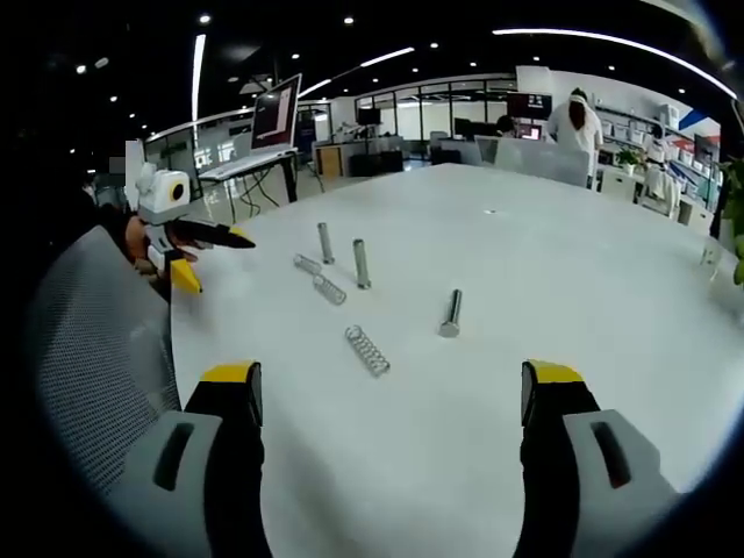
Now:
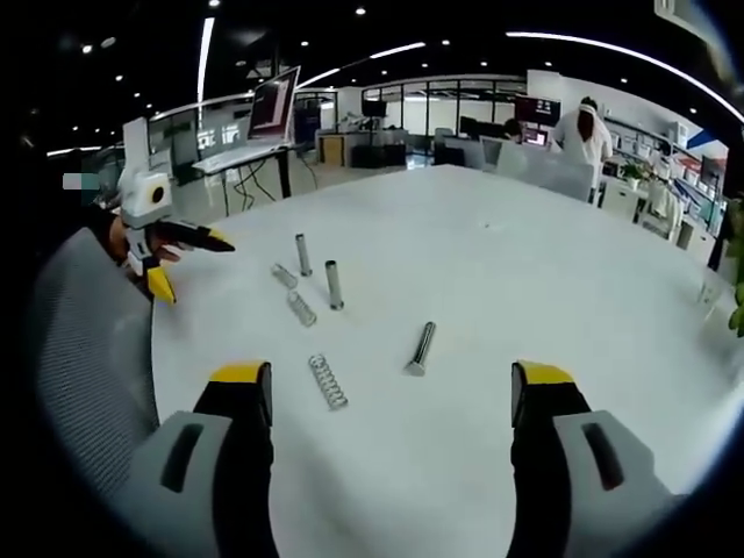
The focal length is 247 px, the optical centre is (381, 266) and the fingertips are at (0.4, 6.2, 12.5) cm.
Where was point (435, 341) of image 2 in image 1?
[463, 305]
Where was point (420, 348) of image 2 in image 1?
[452, 310]
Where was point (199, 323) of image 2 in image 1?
[223, 315]
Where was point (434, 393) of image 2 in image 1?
[463, 362]
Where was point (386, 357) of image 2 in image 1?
[420, 323]
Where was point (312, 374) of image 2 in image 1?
[349, 346]
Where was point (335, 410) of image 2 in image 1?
[376, 377]
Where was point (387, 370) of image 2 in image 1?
[424, 333]
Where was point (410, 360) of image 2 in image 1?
[444, 323]
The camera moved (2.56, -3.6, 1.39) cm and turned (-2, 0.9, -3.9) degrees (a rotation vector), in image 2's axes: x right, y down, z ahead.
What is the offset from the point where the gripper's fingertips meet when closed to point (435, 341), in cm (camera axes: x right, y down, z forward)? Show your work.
Same point in image 1: (463, 305)
Lens distortion: small
Corrected for the turn = (463, 305) rotated by (2, -0.9, 3.9) degrees = (456, 301)
Parallax in y = 301 - 341 = -40 px
Pixels from centre = 301 - 266 = 35 px
Depth = (focal length * move down - pixels from centre * move ahead) / parallax = (247 * (-3.6) - 35 * 1.39) / (-40) = (-889.2 - 48.65) / (-40) = -937.85 / (-40) = 23.4 cm
Right of the camera ~ 5.4 cm
Down from the camera ~ 7.4 cm
From the fingertips = (right, down, depth) - fingertips = (5.4, 7.4, 23.4) - (0.4, 6.2, 12.5) = (5.0, 1.2, 10.9) cm
Is that point where the fingertips would close? no
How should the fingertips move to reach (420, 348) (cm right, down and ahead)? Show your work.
Same point in image 1: (452, 310)
Lens distortion: small
Corrected for the turn = (452, 310) rotated by (2, -0.9, 3.9) degrees = (445, 306)
Parallax in y = 306 - 348 = -42 px
Pixels from centre = 306 - 266 = 40 px
Depth = (focal length * move down - pixels from centre * move ahead) / parallax = (247 * (-3.6) - 40 * 1.39) / (-42) = (-889.2 - 55.6) / (-42) = -944.8 / (-42) = 22.5 cm
Right of the camera ~ 3.8 cm
Down from the camera ~ 7.8 cm
From the fingertips = (right, down, depth) - fingertips = (3.8, 7.8, 22.5) - (0.4, 6.2, 12.5) = (3.4, 1.6, 10.0) cm
Is that point where the fingertips would close? no
